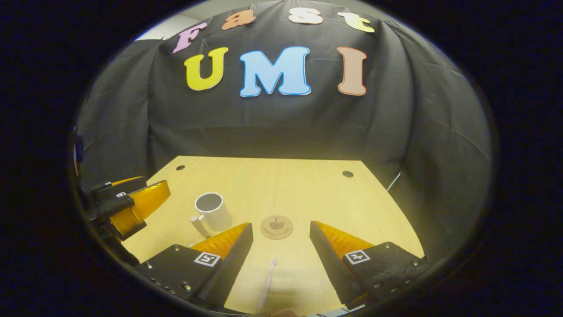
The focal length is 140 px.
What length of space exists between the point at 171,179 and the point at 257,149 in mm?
513

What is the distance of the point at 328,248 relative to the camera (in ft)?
0.293

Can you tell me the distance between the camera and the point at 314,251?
288mm

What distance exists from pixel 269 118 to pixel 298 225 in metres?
0.566

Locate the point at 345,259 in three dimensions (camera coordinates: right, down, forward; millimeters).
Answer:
(43, 74, 66)

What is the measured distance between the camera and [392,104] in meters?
0.514

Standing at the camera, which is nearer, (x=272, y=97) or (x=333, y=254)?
(x=333, y=254)

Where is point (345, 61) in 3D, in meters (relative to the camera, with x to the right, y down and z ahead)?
(0.307, -0.550, 0.463)

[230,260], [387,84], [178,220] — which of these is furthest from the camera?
[387,84]

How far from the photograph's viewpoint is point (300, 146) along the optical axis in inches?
28.93

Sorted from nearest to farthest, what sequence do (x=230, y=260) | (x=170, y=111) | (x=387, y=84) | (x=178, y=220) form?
(x=230, y=260) → (x=178, y=220) → (x=387, y=84) → (x=170, y=111)

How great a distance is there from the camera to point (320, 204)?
0.451 meters

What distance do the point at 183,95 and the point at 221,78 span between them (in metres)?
0.284

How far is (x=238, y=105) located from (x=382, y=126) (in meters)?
0.773

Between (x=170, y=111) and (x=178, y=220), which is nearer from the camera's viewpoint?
(x=178, y=220)

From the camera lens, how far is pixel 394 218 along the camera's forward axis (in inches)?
13.30

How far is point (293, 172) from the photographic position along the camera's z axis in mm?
646

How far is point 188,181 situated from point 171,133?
50.2 centimetres

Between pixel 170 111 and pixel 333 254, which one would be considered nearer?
pixel 333 254

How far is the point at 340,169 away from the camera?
26.25 inches

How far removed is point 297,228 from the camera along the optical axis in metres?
0.365

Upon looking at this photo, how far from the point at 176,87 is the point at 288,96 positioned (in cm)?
73.5

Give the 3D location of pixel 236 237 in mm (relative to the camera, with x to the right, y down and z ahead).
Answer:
(-41, 78, 107)
